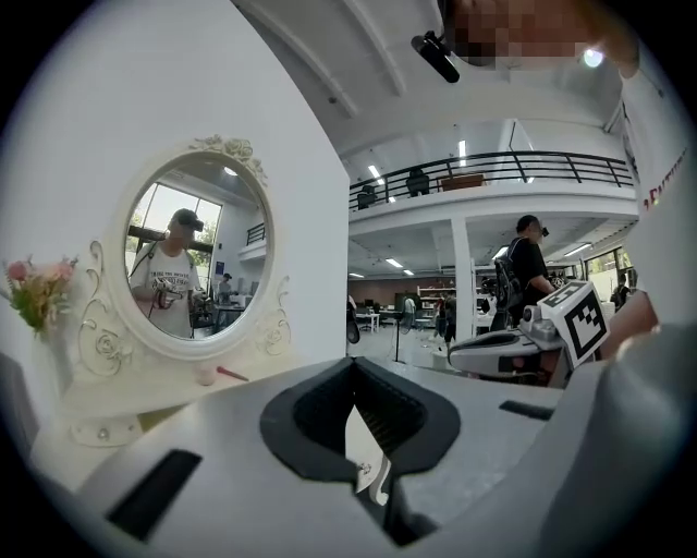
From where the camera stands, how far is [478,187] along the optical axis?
204.4 centimetres

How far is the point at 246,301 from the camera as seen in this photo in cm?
52.3

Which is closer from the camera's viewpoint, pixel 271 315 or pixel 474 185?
pixel 271 315

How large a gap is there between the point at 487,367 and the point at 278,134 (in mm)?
992

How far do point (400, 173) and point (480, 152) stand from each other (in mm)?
2730

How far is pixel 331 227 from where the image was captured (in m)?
0.965

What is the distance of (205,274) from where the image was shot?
412 mm

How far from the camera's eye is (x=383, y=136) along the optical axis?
11.293 ft

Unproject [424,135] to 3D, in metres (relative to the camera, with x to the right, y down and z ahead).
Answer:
(1.876, -3.590, 3.186)

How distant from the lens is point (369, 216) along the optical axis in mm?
3070

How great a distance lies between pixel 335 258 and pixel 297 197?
41.4cm

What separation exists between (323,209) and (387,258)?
4109 millimetres

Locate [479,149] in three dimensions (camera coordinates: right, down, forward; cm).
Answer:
(345.6, -340.6, 302.9)

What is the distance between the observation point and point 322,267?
0.870 meters

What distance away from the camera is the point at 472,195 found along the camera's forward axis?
209.9 cm

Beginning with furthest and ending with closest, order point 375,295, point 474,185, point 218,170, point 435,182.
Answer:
point 375,295 → point 435,182 → point 474,185 → point 218,170

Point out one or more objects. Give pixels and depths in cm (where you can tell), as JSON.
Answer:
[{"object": "thin pink stick", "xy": [231, 374], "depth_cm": 38.6}, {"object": "small container", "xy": [204, 375]}, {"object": "mirror", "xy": [197, 256]}]

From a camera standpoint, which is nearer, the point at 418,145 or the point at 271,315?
the point at 271,315
